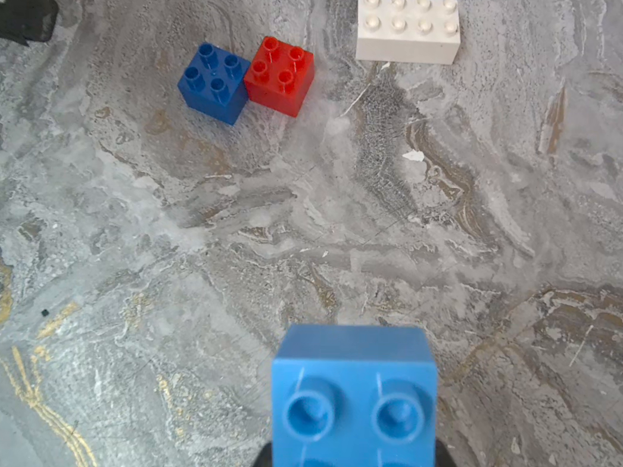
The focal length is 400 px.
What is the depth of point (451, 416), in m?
0.21
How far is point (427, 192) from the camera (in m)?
0.24
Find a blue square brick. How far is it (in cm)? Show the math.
Location: (352, 378)
Endpoints: (272, 462), (434, 462)
Apparent size = 434 − 272 = 162 px
Real size ≈ 3.2 cm
Distance from the camera = focal length × real size / apparent size = 400 × 3.2 / 162 = 7.9 cm
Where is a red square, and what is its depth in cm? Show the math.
Location: (280, 75)
Endpoints: (251, 64), (309, 87)
Apparent size = √((309 − 251)² + (87 − 64)²) = 62 px
Real size ≈ 3.5 cm
Distance from the camera = focal length × real size / apparent size = 400 × 3.5 / 62 = 22.6 cm
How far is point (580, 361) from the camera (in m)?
0.22
